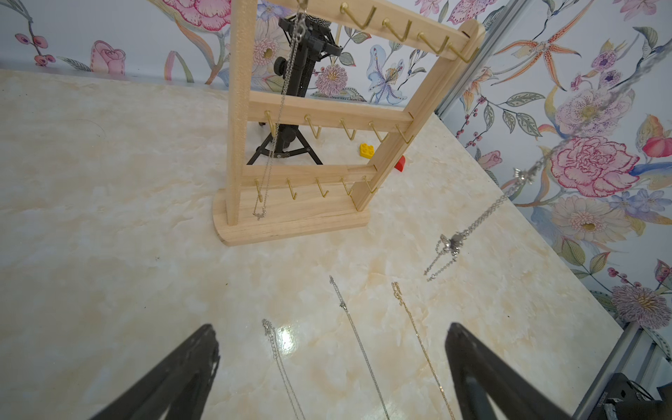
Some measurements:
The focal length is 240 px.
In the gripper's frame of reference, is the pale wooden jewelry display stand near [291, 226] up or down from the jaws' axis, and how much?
0.096 m down.
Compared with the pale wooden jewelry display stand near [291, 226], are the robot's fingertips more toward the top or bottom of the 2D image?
Bottom.
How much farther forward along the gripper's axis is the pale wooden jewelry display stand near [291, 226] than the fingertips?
~0.235 m.
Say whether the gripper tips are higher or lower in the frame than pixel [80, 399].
Higher.
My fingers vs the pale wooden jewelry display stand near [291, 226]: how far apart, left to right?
0.062 m left.
